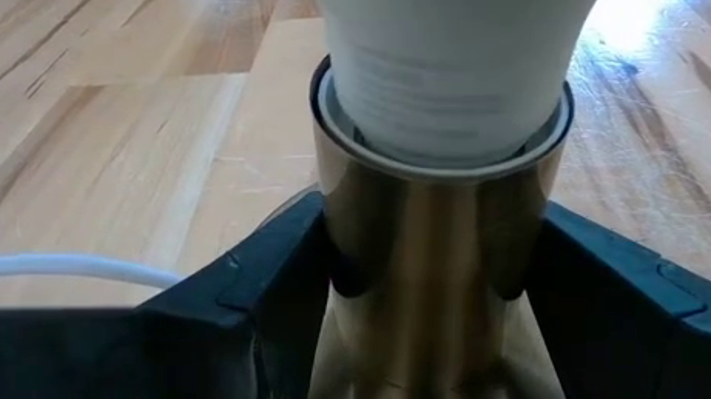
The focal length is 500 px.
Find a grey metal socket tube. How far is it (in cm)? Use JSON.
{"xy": [431, 227], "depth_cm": 7.5}
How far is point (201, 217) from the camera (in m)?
0.162
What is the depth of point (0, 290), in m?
0.145
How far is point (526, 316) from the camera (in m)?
0.124
